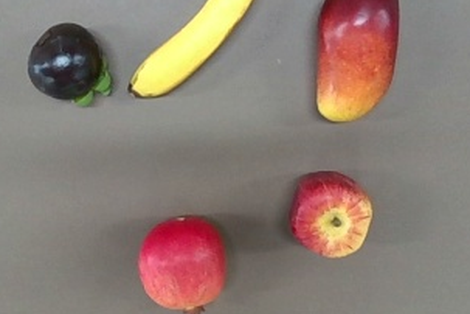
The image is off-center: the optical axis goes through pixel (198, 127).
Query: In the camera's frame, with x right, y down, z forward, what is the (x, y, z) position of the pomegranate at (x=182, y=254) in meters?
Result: (-0.014, 0.104, 0.497)
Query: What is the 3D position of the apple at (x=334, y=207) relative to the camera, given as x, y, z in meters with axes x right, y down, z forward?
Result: (0.108, 0.063, 0.481)
